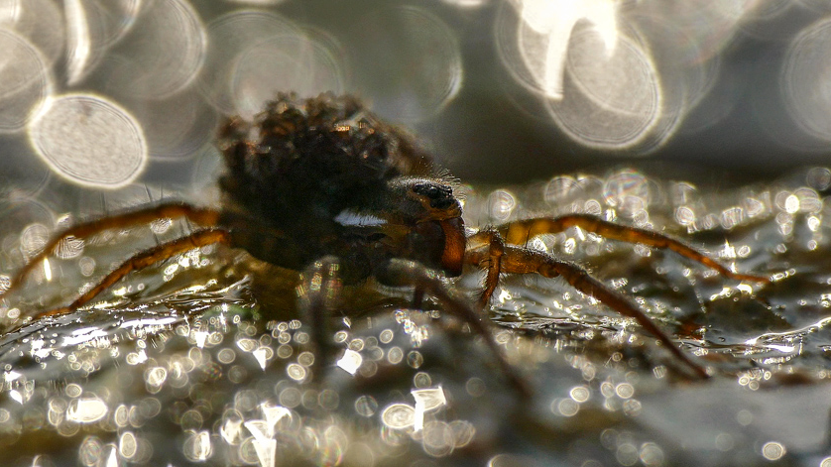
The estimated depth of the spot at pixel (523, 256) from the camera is 0.023 meters.
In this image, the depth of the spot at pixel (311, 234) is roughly 0.025 meters.
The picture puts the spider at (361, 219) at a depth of 0.025 meters.
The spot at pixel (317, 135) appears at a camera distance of 0.026 meters.
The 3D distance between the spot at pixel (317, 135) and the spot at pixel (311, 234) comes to 0.003 meters.
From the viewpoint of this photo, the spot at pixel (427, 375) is 0.020 meters away.
